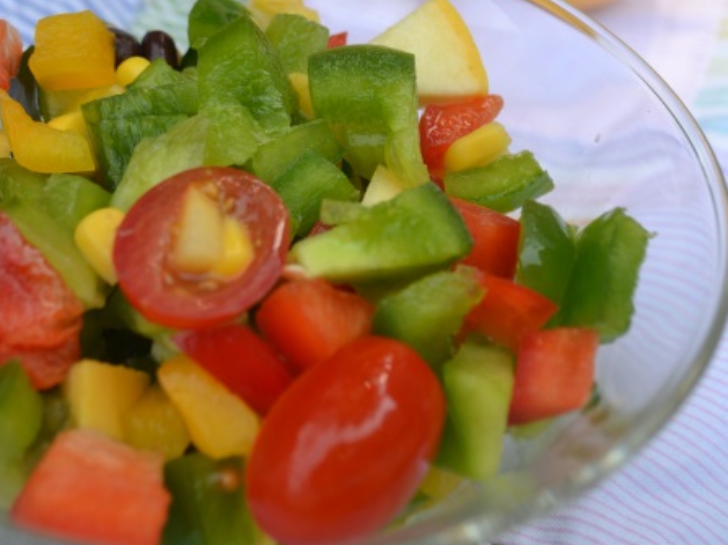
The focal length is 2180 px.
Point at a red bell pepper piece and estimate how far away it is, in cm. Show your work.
Location: (12, 313)
Opposite edges: (2, 212), (33, 386)
Span in pixels = sqrt((33 - 2)**2 + (386 - 212)**2) = 177 px
Physical span ~ 2.7 cm
Depth = focal length * physical span / span in pixels = 2180 * 2.7 / 177 = 33.3 cm
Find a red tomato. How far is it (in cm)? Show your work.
Location: (346, 444)
Opposite edges: (271, 536), (417, 355)
Span in pixels = sqrt((417 - 271)**2 + (536 - 355)**2) = 233 px
Physical span ~ 3.5 cm
Depth = focal length * physical span / span in pixels = 2180 * 3.5 / 233 = 32.7 cm
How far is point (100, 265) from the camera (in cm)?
34.1
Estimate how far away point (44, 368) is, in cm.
33.6
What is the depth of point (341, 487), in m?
0.322
